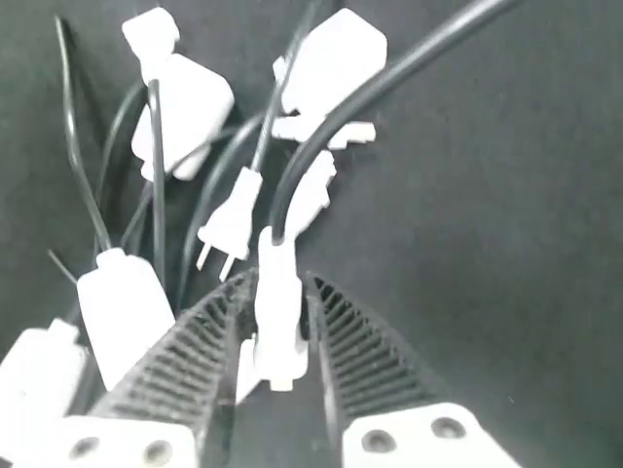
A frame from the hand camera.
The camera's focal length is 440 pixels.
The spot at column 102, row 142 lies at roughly 21.9 cm from the camera.
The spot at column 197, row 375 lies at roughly 9.1 cm from the camera.
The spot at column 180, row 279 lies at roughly 21.3 cm from the camera.
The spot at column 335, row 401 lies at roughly 8.6 cm from the camera.
